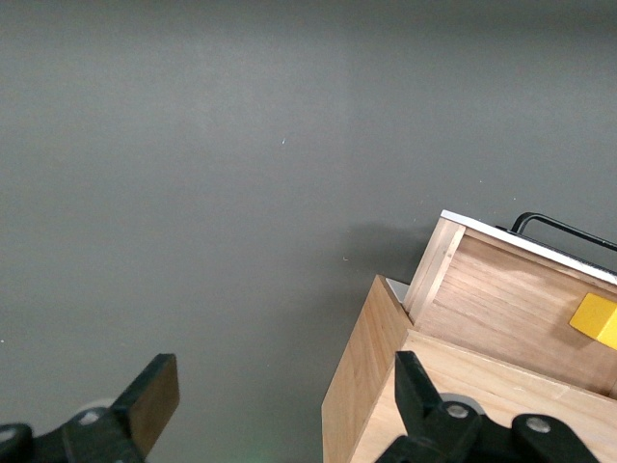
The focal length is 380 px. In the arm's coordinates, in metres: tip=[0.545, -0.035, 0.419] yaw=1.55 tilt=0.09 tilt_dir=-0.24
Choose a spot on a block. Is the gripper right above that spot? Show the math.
Block: pixel (594, 318)
Where the gripper would land: (310, 227)
Offset right in the image ≈ 0.343 m
Offset up in the image ≈ -0.091 m
Image right, in the arm's axes = (cos(yaw), sin(yaw)) = (cos(1.55), sin(1.55)) = (0.021, 1.000)
Image up, in the arm's axes = (-sin(yaw), cos(yaw)) = (-1.000, 0.021)
Move = offset right × image right + offset up × image up = 0.343 × (0.021, 1.000) + (-0.091) × (-1.000, 0.021) = (0.098, 0.341) m
Target = tip + move = (0.545, -0.035) + (0.098, 0.341) = (0.643, 0.306) m
Distance to move = √(0.098² + 0.341²) = 0.355 m
Lined up (within 0.02 m)? 0.355 ≥ 0.02, so no
